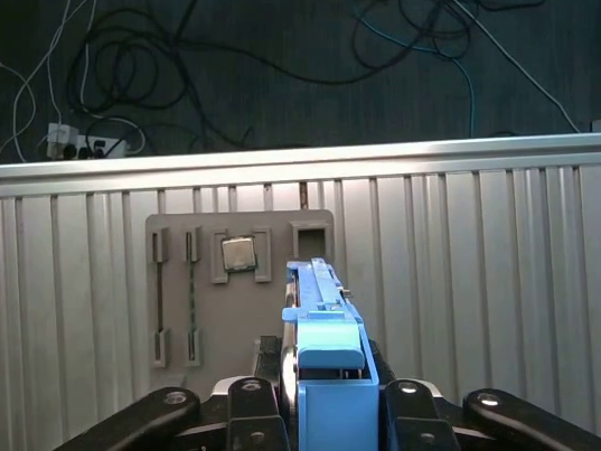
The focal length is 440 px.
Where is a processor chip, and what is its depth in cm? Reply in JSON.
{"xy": [237, 253], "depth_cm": 47.7}
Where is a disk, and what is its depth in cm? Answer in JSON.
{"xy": [325, 344], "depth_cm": 11.5}
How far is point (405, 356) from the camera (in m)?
0.499
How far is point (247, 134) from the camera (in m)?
1.330
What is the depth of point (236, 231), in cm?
48.4
